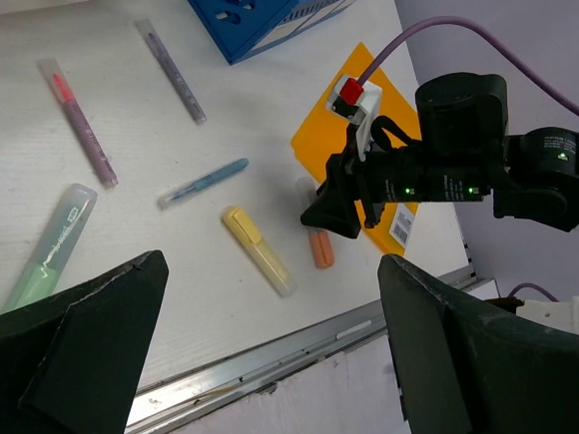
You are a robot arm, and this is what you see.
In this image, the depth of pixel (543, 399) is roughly 2.2 inches.
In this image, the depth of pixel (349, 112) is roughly 14.7 inches.
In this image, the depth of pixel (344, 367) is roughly 18.9 inches.
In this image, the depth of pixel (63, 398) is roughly 3.2 inches.
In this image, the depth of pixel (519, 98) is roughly 29.2 inches.
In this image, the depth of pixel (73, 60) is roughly 13.8 inches.
